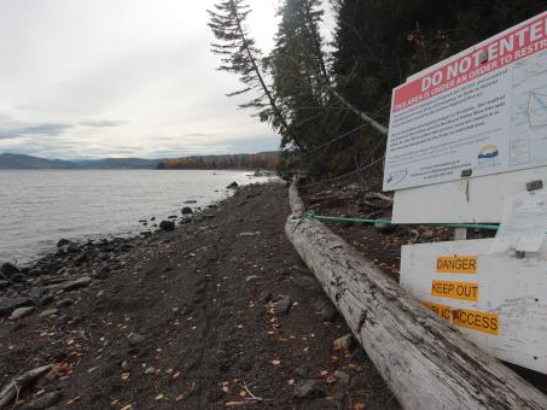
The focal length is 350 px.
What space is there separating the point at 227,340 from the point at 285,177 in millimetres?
10222

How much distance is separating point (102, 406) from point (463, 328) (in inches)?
119

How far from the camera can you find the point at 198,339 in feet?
12.9

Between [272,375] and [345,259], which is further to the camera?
[345,259]

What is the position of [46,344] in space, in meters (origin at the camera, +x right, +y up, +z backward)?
(-2.89, -1.78, -4.55)

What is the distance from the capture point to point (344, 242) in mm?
4550

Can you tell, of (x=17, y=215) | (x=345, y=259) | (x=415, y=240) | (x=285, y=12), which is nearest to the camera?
(x=345, y=259)

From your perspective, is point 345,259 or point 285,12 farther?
point 285,12

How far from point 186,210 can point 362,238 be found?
47.6ft

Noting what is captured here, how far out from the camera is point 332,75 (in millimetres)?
10842

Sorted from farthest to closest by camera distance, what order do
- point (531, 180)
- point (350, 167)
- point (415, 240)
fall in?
point (350, 167), point (415, 240), point (531, 180)

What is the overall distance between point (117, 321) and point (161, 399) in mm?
2343

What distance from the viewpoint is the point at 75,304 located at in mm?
6061

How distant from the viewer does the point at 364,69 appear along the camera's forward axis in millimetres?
8691

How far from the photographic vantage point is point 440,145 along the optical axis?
3.00 meters

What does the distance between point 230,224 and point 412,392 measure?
31.4 feet

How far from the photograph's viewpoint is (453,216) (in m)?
2.84

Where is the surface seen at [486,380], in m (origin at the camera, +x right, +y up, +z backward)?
(1.15, -0.95, -1.87)

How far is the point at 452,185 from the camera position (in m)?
2.87

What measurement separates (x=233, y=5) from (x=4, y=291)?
19.5 m

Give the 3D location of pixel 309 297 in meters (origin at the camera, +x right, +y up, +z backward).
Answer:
(0.46, -1.17, -4.44)

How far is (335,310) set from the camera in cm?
389

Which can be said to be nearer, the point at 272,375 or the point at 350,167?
the point at 272,375
